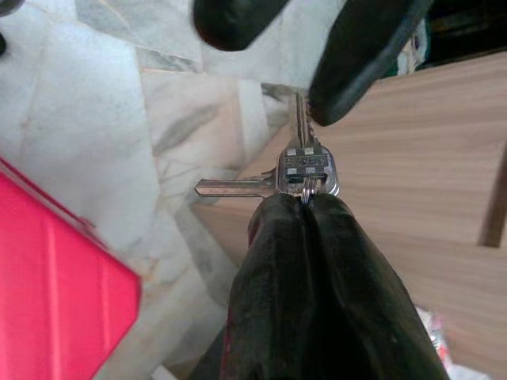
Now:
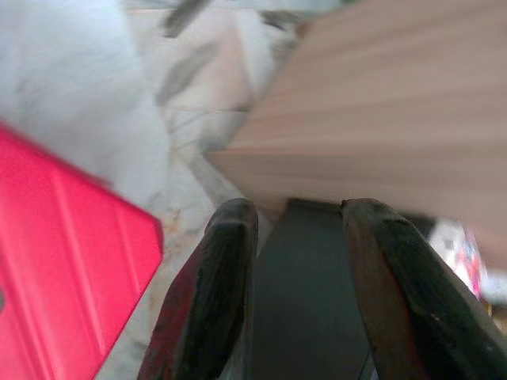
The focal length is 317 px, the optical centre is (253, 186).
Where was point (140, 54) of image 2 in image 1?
[145, 107]
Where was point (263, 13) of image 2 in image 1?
[262, 85]
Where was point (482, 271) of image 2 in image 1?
[447, 360]
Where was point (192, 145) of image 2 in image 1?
[180, 196]
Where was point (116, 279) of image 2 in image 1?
[87, 335]
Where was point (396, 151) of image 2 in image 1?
[372, 233]
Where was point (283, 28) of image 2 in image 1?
[280, 99]
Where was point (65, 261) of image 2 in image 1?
[41, 312]
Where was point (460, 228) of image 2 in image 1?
[429, 313]
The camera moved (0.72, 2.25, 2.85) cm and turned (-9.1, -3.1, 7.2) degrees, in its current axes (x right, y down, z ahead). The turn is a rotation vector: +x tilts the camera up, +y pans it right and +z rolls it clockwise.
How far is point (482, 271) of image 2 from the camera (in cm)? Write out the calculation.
In image 1: (447, 360)
Lens distortion: small
With the camera's turn undone = (447, 360) rotated by (9.1, 3.1, -7.2) degrees = (474, 279)
Shift in x = 474 - 482 = -8 px, too small to triangulate
Depth by eye ≈ 51.7 cm
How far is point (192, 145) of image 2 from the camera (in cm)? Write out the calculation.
In image 1: (180, 196)
Lens distortion: small
With the camera's turn undone = (180, 196) rotated by (9.1, 3.1, -7.2) degrees = (196, 154)
Shift in y = 154 - 145 = 9 px, too small to triangulate
Depth by eye ≈ 87.6 cm
